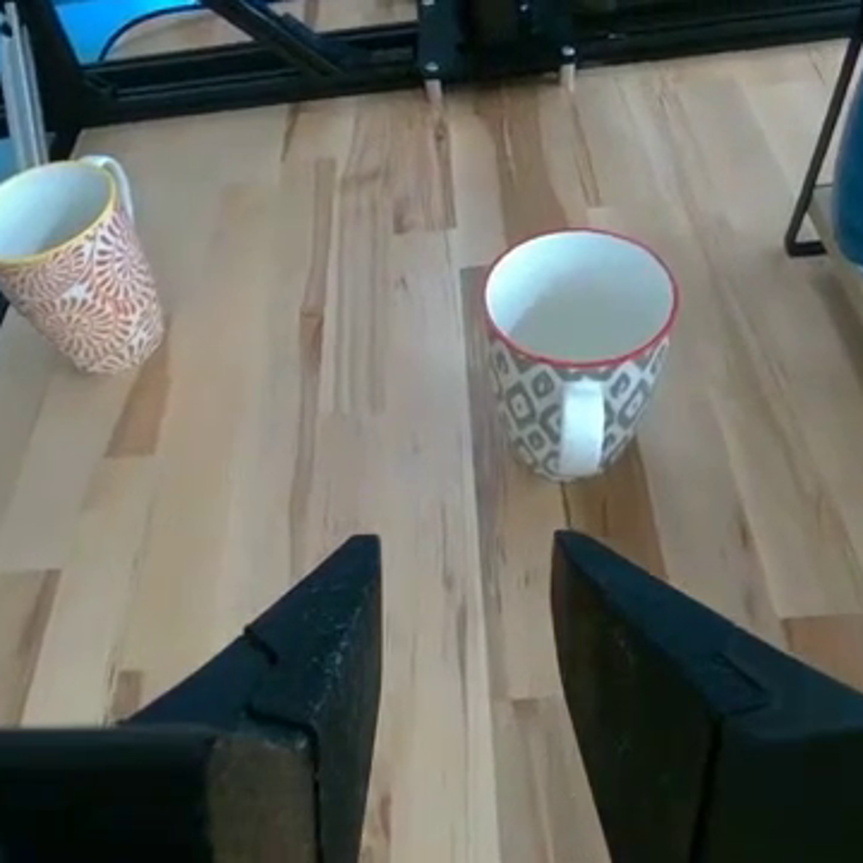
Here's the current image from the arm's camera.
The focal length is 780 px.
If a vertical line swept across the image from right to left, which would it hit last: the orange-patterned mug at pixel x=37, y=202 or the grey-patterned white mug at pixel x=581, y=296?
The orange-patterned mug.
To drag a cursor across this photo from the orange-patterned mug at pixel x=37, y=202 to the grey-patterned white mug at pixel x=581, y=296, which way would you move the mouse, right or left?
Right.
